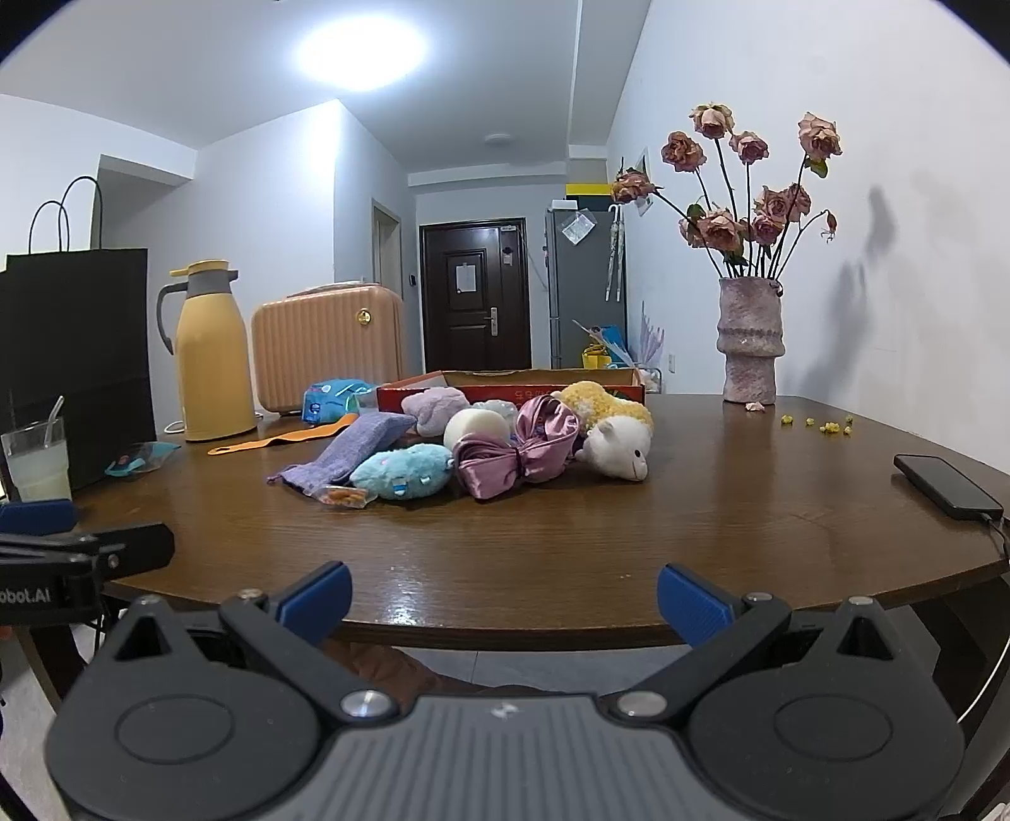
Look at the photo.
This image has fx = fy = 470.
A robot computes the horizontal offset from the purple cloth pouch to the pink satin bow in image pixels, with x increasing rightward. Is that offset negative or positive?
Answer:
Positive.
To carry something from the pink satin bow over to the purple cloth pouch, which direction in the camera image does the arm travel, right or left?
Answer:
Left.
